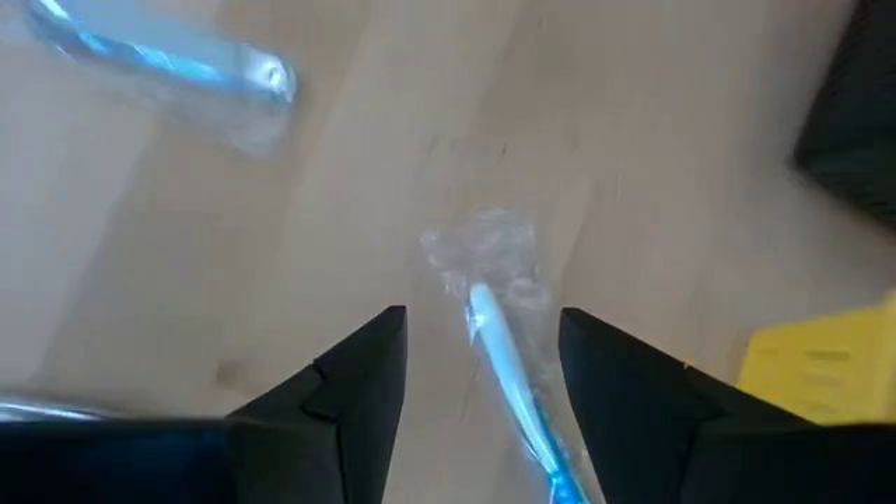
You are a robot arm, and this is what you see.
Query: how far sideways is the wrapped blue-handled toothbrush near (507, 370) from the tool tip
Report lengths in centimeters. Use a full sentence.
Result: Centering the tool tip on the wrapped blue-handled toothbrush near (507, 370) calls for a sideways translation of 1.0 centimeters right.
Query: The wrapped blue-handled toothbrush near (507, 370): how far above or below the gripper axis, as the wrist camera sees it in centimeters? Use a full sentence.
Result: In the gripper's frame, the wrapped blue-handled toothbrush near (507, 370)'s up/down displacement from the approach line is 3.4 centimeters down.
Query: What depth does the camera see the wrapped blue-handled toothbrush near (507, 370) at in centimeters? Use a full sentence.
Result: The wrapped blue-handled toothbrush near (507, 370) is at a depth of 14.9 centimeters.
